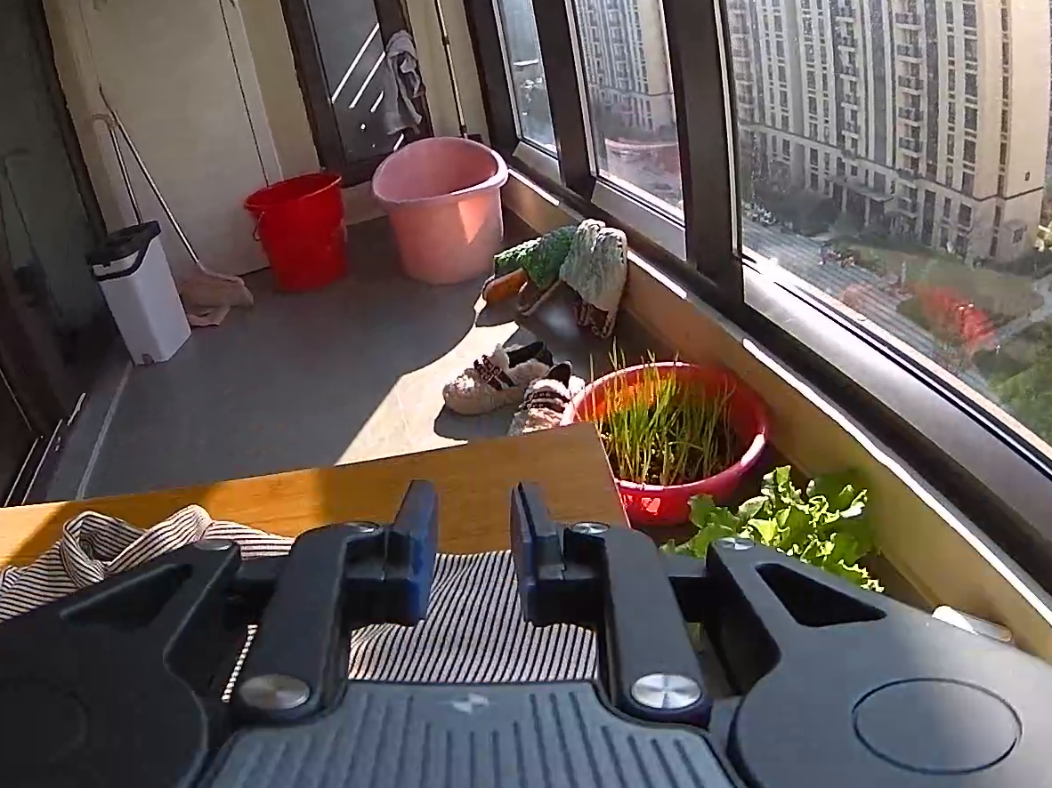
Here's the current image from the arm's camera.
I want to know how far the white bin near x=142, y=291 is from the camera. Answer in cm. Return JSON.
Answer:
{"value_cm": 177.0}
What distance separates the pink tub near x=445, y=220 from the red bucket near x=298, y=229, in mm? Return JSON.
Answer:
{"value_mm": 510}
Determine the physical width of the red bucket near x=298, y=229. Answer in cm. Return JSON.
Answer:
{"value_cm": 29.0}
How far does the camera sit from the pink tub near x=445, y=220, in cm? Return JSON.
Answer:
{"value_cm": 187.7}
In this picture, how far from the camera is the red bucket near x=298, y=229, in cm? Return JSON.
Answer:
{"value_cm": 204.8}
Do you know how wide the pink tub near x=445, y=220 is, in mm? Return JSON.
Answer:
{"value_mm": 349}
